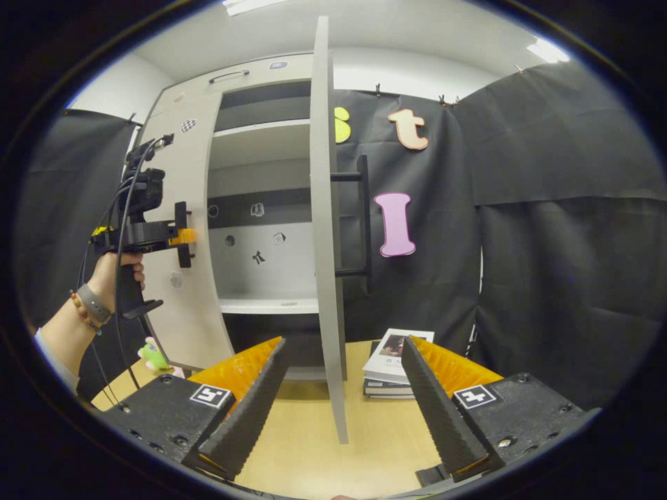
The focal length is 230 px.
Would you say the surface at (242,201) is behind the surface at (429,100), depth-wise, from the camera's view? -> No.
When you look at this photo, can you tell me which of the two, the surface at (458,157) or the surface at (167,330), is positioned farther away from the camera that took it? -> The farther one is the surface at (458,157).
Find the depth of the surface at (517,185). (in centimeters) -> It's about 63.5 centimeters away.
Looking at this photo, would you say the surface at (522,226) is nearer to the camera than the surface at (353,387)? -> No.
What's the 3D distance the surface at (353,387) to the surface at (429,100) (centimeters)? -> That's roughly 154.3 centimeters.
Give the 3D distance separating the surface at (517,185) and the surface at (522,226). (in centimeters) -> I'd say 19.3 centimeters.
How far do you reckon the surface at (458,157) is from the surface at (242,201) (centimeters)? -> Straight line: 101.3 centimeters.
